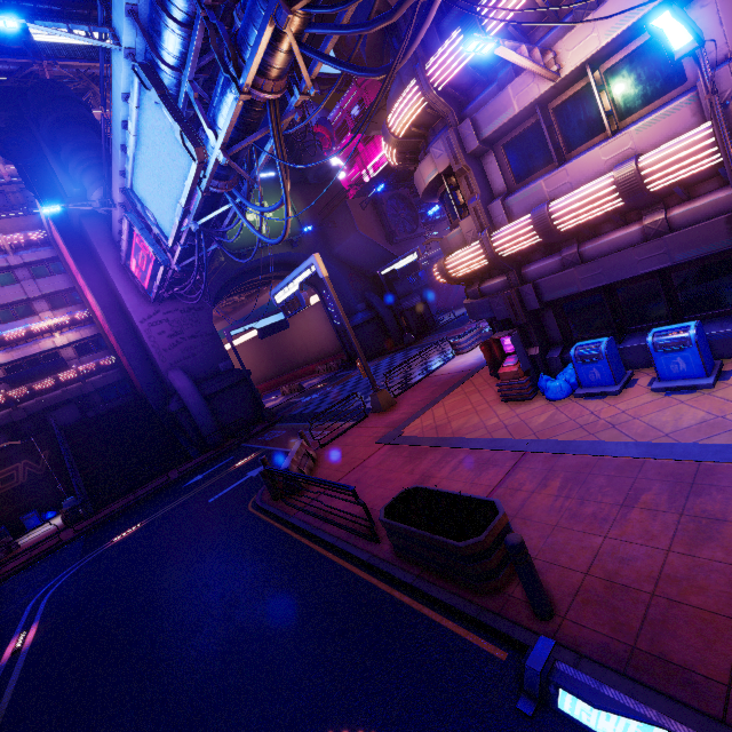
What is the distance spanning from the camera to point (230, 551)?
9.92 metres

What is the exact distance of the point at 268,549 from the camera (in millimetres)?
9156

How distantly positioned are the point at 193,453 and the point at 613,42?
27494mm

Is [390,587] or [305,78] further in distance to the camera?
[305,78]

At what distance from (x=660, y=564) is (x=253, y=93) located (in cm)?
1328

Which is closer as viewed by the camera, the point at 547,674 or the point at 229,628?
the point at 547,674

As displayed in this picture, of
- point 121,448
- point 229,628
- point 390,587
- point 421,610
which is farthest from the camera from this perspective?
point 121,448

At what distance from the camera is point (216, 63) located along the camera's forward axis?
12.9 m

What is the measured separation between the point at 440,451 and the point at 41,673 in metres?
10.5

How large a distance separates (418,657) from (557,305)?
31.1ft

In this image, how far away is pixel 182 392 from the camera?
81.7 ft

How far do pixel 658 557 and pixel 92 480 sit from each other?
96.7 feet

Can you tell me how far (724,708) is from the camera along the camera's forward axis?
3.01 meters

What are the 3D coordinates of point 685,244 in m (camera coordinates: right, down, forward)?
(6.74, -2.57, 7.72)

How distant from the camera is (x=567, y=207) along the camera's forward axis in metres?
8.52

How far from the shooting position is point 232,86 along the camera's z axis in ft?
31.7

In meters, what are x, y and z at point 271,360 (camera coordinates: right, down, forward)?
(-12.93, -0.71, 50.16)

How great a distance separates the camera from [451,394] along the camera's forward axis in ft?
46.0

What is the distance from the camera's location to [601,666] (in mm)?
3652

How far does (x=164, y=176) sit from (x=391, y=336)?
24.8 m

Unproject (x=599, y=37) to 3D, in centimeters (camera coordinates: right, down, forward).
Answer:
(471, -662, 737)

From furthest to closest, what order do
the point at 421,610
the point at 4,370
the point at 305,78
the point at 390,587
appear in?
the point at 4,370, the point at 305,78, the point at 390,587, the point at 421,610

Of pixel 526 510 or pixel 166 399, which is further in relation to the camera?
pixel 166 399
